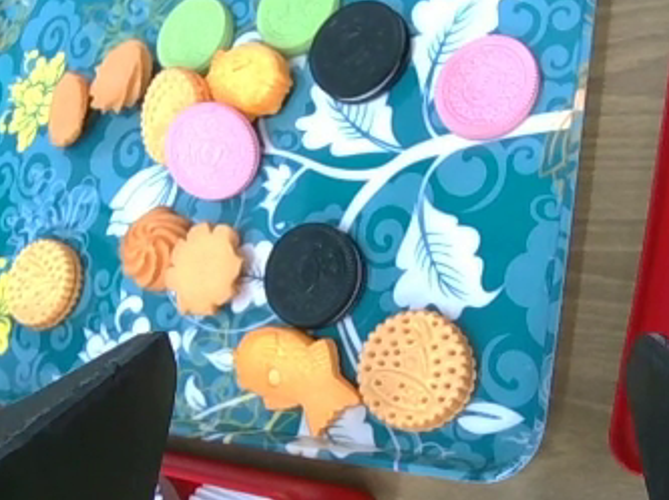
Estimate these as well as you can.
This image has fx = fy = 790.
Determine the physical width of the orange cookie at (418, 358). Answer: 4.7 cm
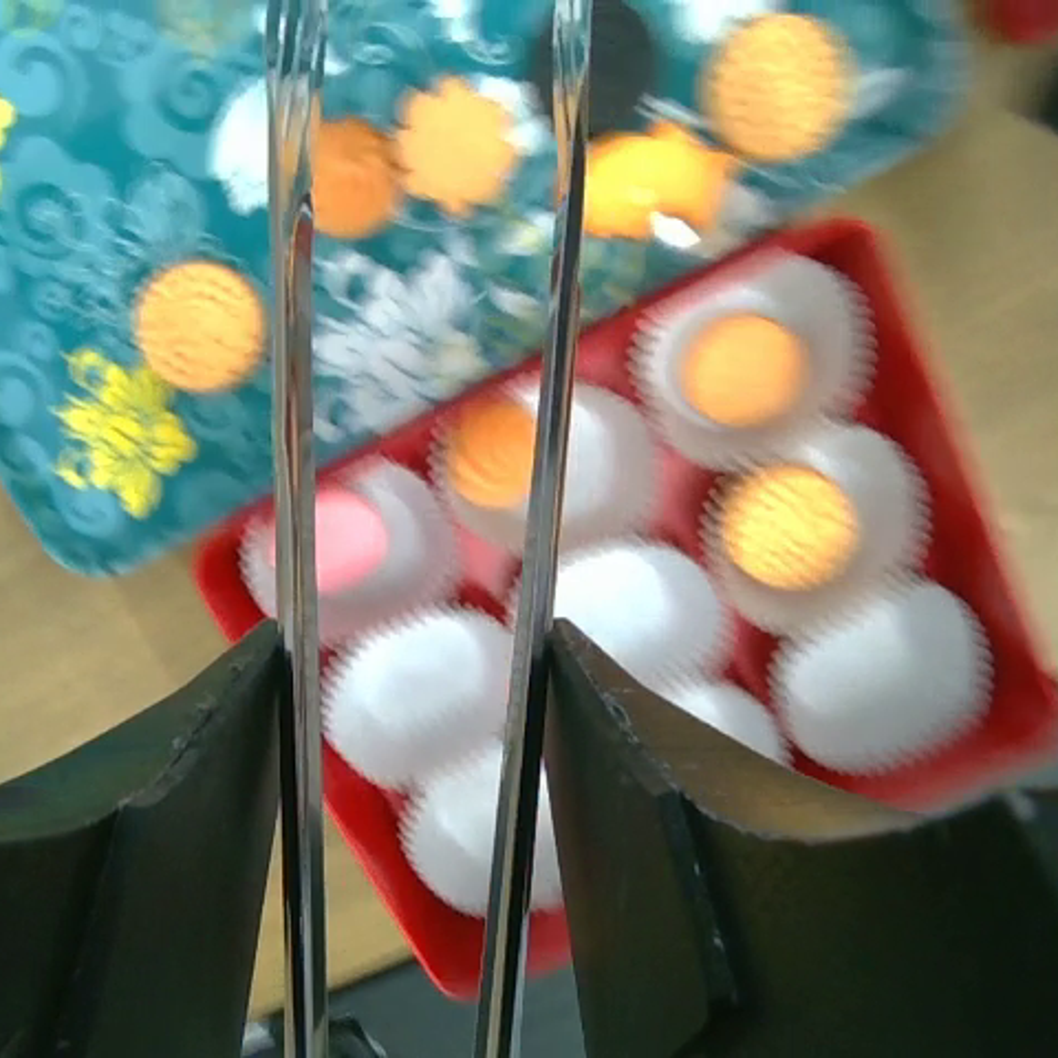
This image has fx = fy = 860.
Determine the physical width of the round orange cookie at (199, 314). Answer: 4.8 cm
